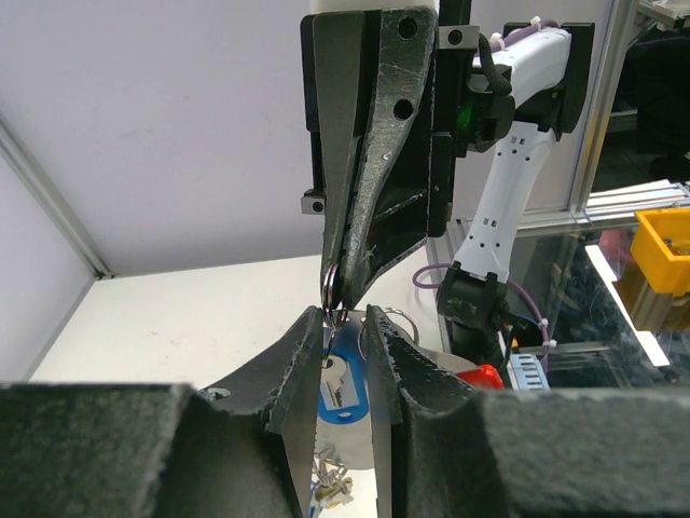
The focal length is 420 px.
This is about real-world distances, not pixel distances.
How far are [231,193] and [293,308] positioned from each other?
0.253 metres

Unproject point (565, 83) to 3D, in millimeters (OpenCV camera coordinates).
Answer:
(242, -197, 460)

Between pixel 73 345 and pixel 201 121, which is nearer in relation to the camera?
pixel 201 121

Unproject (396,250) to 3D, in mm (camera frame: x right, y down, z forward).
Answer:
(23, -6, 193)

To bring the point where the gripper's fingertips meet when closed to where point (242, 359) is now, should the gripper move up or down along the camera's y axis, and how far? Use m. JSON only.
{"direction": "down", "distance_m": 0.136}

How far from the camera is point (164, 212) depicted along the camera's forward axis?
84.0 cm

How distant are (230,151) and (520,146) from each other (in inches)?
19.02

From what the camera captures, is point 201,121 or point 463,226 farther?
point 463,226

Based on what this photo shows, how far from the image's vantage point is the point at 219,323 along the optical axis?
0.744 metres

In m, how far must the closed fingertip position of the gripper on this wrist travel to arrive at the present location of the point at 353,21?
0.117

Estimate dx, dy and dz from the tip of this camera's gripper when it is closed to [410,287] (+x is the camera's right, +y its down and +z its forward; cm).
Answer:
(11.2, 2.4, 58.1)

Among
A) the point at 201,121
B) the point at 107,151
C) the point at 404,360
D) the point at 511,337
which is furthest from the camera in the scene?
the point at 107,151

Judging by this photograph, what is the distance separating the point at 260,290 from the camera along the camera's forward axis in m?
0.788

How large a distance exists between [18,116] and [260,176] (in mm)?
422

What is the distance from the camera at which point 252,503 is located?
0.062m

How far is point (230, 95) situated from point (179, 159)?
0.164 metres

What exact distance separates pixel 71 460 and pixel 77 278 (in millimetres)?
1018

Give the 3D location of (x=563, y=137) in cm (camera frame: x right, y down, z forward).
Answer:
(37.5, -21.6, 72.1)

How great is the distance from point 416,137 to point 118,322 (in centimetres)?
78.0

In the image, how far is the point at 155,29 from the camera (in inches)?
24.24

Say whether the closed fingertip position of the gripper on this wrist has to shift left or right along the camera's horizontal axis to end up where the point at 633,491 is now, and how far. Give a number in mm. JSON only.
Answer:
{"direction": "right", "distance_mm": 20}

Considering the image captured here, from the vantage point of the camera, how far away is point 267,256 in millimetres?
903

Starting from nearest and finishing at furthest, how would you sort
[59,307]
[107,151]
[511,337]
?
[511,337], [107,151], [59,307]

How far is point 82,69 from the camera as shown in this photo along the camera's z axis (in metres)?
0.662

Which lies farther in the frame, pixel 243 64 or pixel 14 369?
pixel 14 369

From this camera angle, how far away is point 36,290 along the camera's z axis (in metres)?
0.786

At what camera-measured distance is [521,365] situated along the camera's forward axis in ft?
1.925
